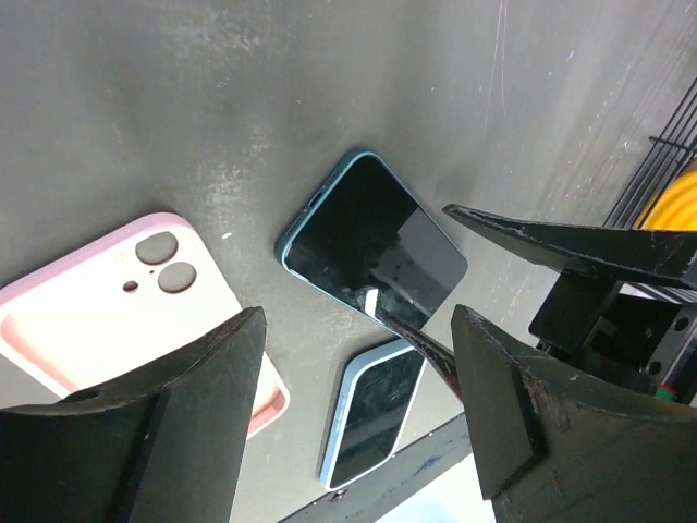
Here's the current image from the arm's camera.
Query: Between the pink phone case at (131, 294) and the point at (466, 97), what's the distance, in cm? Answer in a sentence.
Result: The estimated distance from the point at (466, 97) to the pink phone case at (131, 294) is 19.1 centimetres.
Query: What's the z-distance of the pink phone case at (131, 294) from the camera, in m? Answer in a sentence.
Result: The range from the camera to the pink phone case at (131, 294) is 0.170 metres.
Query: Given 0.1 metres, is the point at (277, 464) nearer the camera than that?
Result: no
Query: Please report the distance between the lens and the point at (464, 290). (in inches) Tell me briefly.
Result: The depth of the point at (464, 290) is 13.4 inches.
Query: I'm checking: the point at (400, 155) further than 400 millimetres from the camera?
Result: no
